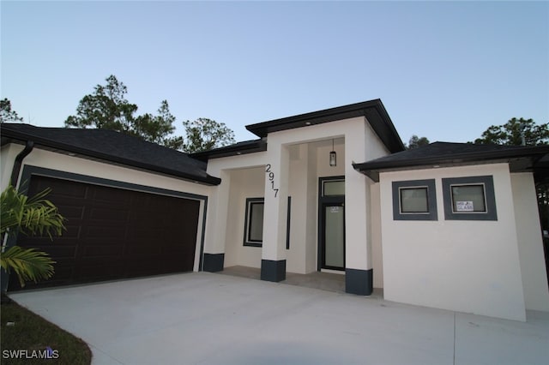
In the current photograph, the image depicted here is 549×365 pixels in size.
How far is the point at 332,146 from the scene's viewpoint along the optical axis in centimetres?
869

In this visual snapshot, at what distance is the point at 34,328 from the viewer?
9.82 ft

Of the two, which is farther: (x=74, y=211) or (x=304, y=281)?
(x=304, y=281)

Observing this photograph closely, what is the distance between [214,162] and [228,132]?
15.2 m

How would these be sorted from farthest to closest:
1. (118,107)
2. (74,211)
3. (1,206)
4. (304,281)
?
1. (118,107)
2. (304,281)
3. (74,211)
4. (1,206)

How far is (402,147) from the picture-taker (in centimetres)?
882

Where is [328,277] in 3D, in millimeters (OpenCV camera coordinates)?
(1596, 2823, 7465)

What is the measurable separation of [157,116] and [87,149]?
53.6ft

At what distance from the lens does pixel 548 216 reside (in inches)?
259

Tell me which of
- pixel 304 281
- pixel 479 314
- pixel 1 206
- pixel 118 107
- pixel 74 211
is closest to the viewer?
pixel 1 206

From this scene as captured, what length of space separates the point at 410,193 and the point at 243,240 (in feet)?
19.5

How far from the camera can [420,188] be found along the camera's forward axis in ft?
17.2

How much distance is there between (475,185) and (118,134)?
382 inches

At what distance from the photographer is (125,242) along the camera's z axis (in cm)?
614

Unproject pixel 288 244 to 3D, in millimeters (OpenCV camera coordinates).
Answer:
(472, 2072, 8352)

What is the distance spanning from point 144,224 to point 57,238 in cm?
182

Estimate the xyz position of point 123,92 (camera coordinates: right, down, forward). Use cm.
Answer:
(-1169, -692, 1936)

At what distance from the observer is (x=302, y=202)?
27.3 feet

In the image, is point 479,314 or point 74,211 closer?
point 479,314

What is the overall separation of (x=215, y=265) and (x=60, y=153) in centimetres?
491

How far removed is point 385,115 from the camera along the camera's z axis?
612 centimetres

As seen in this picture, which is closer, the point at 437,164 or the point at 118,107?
the point at 437,164

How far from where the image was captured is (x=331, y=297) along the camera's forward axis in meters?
5.26
